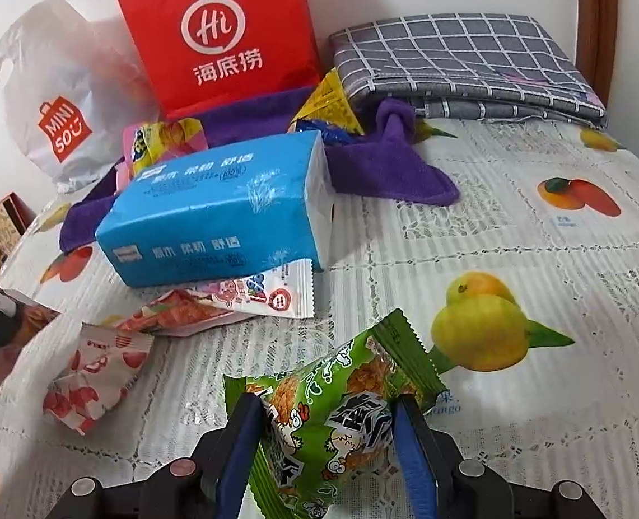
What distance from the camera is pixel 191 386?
16.4cm

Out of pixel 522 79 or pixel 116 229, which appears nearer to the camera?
pixel 116 229

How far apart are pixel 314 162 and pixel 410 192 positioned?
3.08 inches

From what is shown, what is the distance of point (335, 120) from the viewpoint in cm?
32.6

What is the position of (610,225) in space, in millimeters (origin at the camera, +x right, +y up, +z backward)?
(218, 36, -193)

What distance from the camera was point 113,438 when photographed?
0.145 metres

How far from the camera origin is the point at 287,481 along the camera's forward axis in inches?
3.66

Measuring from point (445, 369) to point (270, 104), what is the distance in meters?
0.389

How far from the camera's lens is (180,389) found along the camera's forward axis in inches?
6.42

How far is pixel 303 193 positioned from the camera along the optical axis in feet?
0.583

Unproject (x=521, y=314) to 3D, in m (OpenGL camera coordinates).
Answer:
(0.106, -0.026, -0.158)

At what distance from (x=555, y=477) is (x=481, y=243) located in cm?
14.4

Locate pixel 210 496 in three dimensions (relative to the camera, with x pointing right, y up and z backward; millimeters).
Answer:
(-25, -51, -61)

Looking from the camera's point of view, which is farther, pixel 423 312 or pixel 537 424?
pixel 423 312

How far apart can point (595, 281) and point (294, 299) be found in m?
0.182

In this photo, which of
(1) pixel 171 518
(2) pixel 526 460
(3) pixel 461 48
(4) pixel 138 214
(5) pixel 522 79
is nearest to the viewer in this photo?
(1) pixel 171 518

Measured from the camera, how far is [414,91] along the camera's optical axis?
1.055 ft

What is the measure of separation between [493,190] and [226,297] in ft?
0.682

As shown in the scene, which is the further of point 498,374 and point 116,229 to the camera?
point 116,229

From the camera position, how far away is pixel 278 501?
0.309 ft

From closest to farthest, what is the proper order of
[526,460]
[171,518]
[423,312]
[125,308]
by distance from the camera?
[171,518] < [526,460] < [423,312] < [125,308]

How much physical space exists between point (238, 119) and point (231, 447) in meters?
0.428

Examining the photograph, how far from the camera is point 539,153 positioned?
0.912 feet
